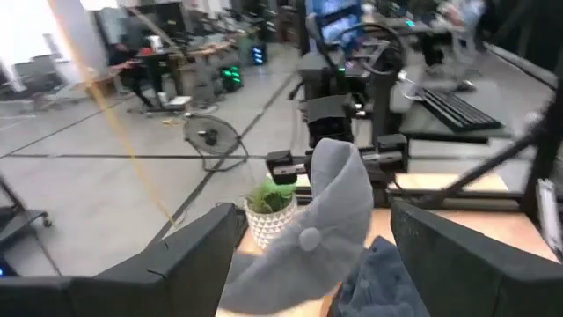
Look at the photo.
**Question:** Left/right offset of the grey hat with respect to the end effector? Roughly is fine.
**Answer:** 2 cm right

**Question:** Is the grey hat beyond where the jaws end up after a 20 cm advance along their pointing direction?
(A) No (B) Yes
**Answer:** A

